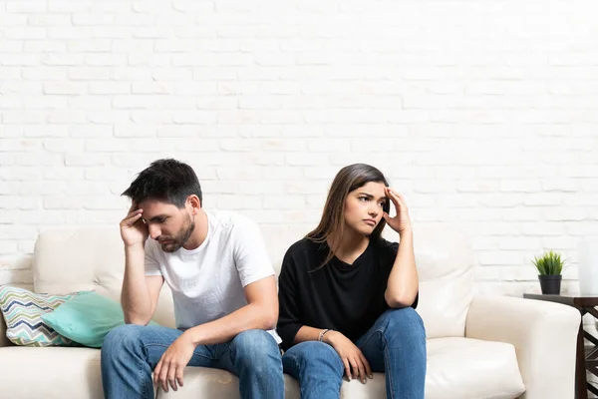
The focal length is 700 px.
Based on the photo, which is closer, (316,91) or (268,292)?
(268,292)

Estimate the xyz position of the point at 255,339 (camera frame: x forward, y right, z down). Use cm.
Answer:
(195, -12, 39)

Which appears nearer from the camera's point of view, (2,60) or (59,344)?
(59,344)

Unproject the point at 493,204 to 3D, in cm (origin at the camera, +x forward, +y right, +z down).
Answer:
(314, 87, 2)

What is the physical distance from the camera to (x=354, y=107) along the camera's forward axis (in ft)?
10.3

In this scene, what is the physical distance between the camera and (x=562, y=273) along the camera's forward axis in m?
3.12

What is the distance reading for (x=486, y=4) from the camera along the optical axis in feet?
10.4

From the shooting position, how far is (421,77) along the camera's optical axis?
315 centimetres

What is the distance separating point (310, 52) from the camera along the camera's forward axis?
3.15m

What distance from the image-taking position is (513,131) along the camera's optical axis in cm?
316

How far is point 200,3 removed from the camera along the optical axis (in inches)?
124

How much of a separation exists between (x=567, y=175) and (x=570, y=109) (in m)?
0.30

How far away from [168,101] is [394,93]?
101 centimetres

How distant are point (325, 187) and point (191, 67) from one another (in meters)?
0.80

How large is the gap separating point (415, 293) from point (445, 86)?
51.2 inches

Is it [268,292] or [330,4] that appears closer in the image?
[268,292]

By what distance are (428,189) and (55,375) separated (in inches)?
69.2

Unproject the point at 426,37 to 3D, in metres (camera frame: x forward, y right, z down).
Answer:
(3.17, 0.57, -0.73)

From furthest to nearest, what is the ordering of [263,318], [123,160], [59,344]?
[123,160], [59,344], [263,318]

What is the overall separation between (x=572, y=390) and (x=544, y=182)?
45.0 inches

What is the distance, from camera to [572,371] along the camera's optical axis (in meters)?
2.29

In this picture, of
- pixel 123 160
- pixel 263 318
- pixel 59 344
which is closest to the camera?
pixel 263 318

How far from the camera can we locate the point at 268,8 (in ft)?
10.3
